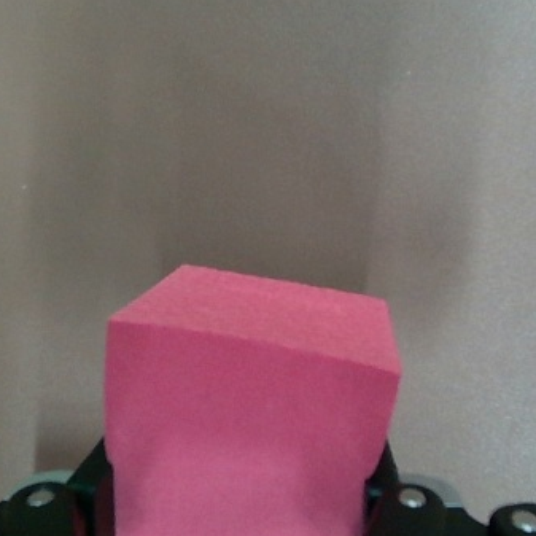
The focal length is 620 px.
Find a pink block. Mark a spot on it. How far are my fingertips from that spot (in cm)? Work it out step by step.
Where the fingertips would meet: pixel (249, 462), depth ≈ 16.4 cm
Pink block: pixel (253, 385), depth ≈ 12.1 cm
Ahead = object depth - fingertip depth = 12.1 - 16.4 = -4.3 cm
Right of the fingertips ≈ 0.4 cm
Down from the fingertips ≈ -3.2 cm
Total distance = √(ahead² + right² + down²) = √((-4.3)² + 0.4² + (-3.2)²) = 5.4 cm
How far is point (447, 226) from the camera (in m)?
0.19
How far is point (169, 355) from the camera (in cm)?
12.2
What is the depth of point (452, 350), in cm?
19.2
